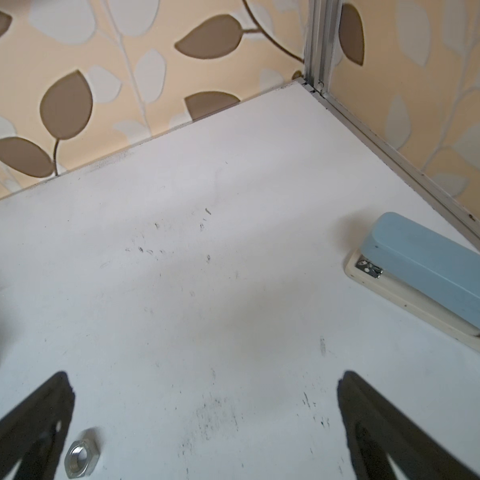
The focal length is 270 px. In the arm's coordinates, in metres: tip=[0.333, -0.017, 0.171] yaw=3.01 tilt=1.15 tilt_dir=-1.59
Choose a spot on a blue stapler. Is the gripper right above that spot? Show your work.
Blue stapler: at (469, 291)
Spot straight below the gripper: (251, 431)
Error right in the image ≈ 0.165 m
Error up in the image ≈ 0.070 m
Image right, in the arm's axes = (cos(yaw), sin(yaw)) = (cos(3.01), sin(3.01)) = (-0.991, 0.131)
Image up, in the arm's axes = (-sin(yaw), cos(yaw)) = (-0.131, -0.991)
Move = error right · image right + error up · image up = 0.165 · (-0.991, 0.131) + 0.070 · (-0.131, -0.991) = (-0.173, -0.048) m
Target = tip + move = (0.333, -0.017) + (-0.173, -0.048) = (0.160, -0.065) m
Distance to move = √((-0.173)² + (-0.048)²) = 0.180 m
Lined up (within 0.02 m)? 0.180 ≥ 0.02, so no
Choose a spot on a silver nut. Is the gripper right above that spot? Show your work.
Silver nut: at (83, 459)
Spot straight below the gripper: (251, 431)
Error right in the image ≈ -0.148 m
Error up in the image ≈ -0.018 m
Image right, in the arm's axes = (cos(yaw), sin(yaw)) = (cos(3.01), sin(3.01)) = (-0.991, 0.131)
Image up, in the arm's axes = (-sin(yaw), cos(yaw)) = (-0.131, -0.991)
Move = error right · image right + error up · image up = -0.148 · (-0.991, 0.131) + (-0.018) · (-0.131, -0.991) = (0.149, -0.002) m
Target = tip + move = (0.333, -0.017) + (0.149, -0.002) = (0.482, -0.019) m
Distance to move = √(0.149² + (-0.002)²) = 0.149 m
Lined up (within 0.02 m)? 0.149 ≥ 0.02, so no
